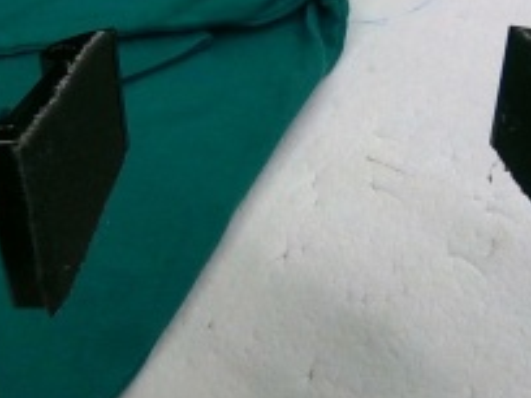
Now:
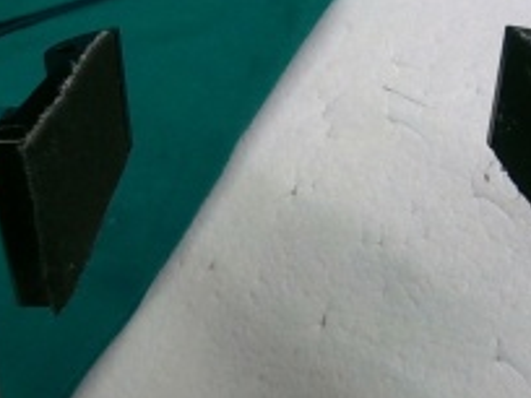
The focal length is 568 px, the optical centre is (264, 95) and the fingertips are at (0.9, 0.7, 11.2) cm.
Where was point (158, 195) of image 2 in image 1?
[163, 261]
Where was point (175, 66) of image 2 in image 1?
[180, 145]
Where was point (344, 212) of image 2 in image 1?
[331, 272]
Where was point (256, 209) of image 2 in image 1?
[251, 272]
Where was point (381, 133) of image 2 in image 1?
[364, 200]
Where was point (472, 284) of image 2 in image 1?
[447, 337]
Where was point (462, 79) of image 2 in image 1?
[438, 147]
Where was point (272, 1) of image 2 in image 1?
[265, 84]
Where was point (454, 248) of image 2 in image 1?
[430, 303]
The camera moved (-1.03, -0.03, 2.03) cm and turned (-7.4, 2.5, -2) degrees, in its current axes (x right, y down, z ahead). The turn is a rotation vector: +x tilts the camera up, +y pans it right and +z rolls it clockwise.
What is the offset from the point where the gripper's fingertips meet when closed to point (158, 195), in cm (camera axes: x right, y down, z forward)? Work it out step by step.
In image 1: (163, 261)
Lens distortion: small
Corrected for the turn = (163, 261) rotated by (7.4, -2.5, 2) degrees = (136, 181)
Parallax in x = 136 − 158 = -22 px
Pixels from centre = 136 − 264 = -128 px
Depth = (focal length × move right − pixels from centre × move ahead) ÷ parallax = (568 × (-1.03) − (-128) × 2.03) ÷ (-22) = (-585.04 − (-259.84)) ÷ (-22) = -325.2 ÷ (-22) = 14.8 cm
Right of the camera = (x − centre x) × depth ÷ focal length = (158 − 264) × 14.8 ÷ 568 = -2.8 cm
Down from the camera = (y − centre y) × depth ÷ focal length = (195 − 95) × 14.8 ÷ 568 = 2.6 cm
From the fingertips = (right, down, depth) − fingertips = (-2.8, 2.6, 14.8) − (0.9, 0.7, 11.2) = (-3.7, 1.9, 3.6) cm
Between the fingers? no
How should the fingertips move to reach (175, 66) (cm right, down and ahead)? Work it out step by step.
In image 1: (180, 145)
Lens distortion: small
Corrected for the turn = (180, 145) rotated by (7.4, -2.5, 2) degrees = (154, 68)
Parallax in x = 154 − 175 = -21 px
Pixels from centre = 154 − 264 = -110 px
Depth = (focal length × move right − pixels from centre × move ahead) ÷ parallax = (568 × (-1.03) − (-110) × 2.03) ÷ (-21) = (-585.04 − (-223.3)) ÷ (-21) = -361.74 ÷ (-21) = 17.2 cm
Right of the camera = (x − centre x) × depth ÷ focal length = (175 − 264) × 17.2 ÷ 568 = -2.7 cm
Down from the camera = (y − centre y) × depth ÷ focal length = (66 − 95) × 17.2 ÷ 568 = -0.9 cm
From the fingertips = (right, down, depth) − fingertips = (-2.7, -0.9, 17.2) − (0.9, 0.7, 11.2) = (-3.6, -1.6, 6.0) cm
Between the fingers? no
